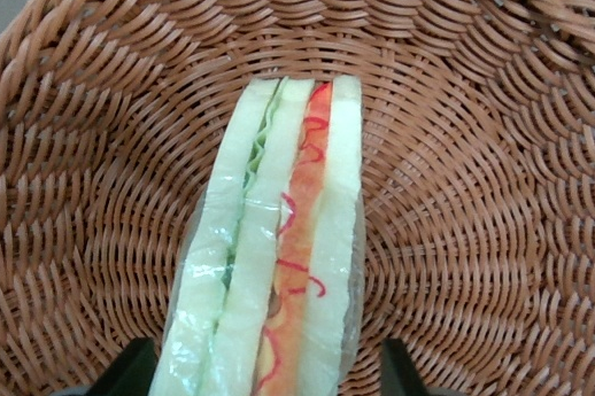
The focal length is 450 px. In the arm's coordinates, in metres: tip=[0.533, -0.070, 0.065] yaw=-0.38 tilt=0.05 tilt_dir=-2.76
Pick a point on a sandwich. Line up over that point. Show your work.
Sandwich: pixel (267, 295)
Going straight down, the gripper lands at: (271, 351)
Gap right in the image ≈ 0.002 m
Gap up in the image ≈ 0.034 m
Image right, in the arm's axes = (cos(yaw), sin(yaw)) = (cos(-0.38), sin(-0.38)) = (0.929, -0.371)
Image up, in the arm's axes = (-sin(yaw), cos(yaw)) = (0.371, 0.929)
Move = gap right × image right + gap up × image up = 0.002 × (0.929, -0.371) + 0.034 × (0.371, 0.929) = (0.014, 0.031) m
Goal = tip + move = (0.533, -0.070) + (0.014, 0.031) = (0.547, -0.039) m
Distance to move = √(0.014² + 0.031²) = 0.034 m
Lined up before moving (within 0.02 m)? 0.034 ≥ 0.02, so no
